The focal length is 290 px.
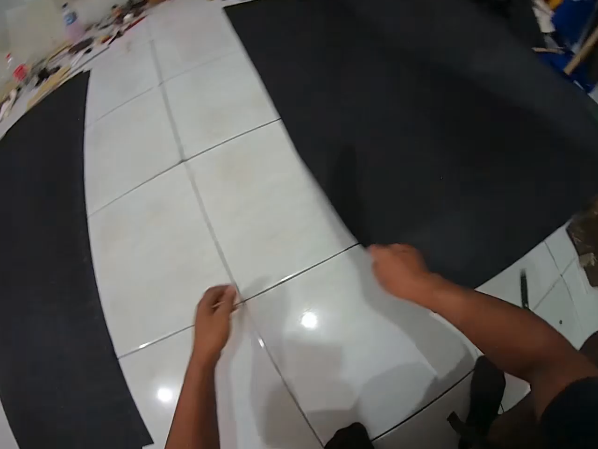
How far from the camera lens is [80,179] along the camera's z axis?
71.9 cm

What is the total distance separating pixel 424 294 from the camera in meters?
0.37

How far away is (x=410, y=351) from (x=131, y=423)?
648 mm

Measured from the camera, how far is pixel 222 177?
0.68 meters

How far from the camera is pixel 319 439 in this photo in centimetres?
46.7

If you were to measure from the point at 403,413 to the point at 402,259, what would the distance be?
0.35 m

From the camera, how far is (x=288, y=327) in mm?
560

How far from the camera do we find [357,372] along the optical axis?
1.709 ft

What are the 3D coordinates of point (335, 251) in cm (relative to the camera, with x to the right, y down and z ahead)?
(7.8, 5.7, 60.7)

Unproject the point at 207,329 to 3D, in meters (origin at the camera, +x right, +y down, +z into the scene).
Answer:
(-0.141, 0.161, 0.405)

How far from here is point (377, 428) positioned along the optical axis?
18.50 inches

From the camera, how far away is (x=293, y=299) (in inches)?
22.78

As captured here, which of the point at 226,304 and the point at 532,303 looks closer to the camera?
the point at 226,304

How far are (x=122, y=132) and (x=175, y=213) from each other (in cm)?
39.2

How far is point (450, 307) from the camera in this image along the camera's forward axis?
34.0 centimetres

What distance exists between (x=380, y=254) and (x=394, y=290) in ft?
0.21

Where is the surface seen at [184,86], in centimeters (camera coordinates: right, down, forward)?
(-36.4, -44.1, 78.8)

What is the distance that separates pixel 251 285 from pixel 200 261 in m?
0.13

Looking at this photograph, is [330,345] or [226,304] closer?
[226,304]

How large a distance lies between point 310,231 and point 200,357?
351mm
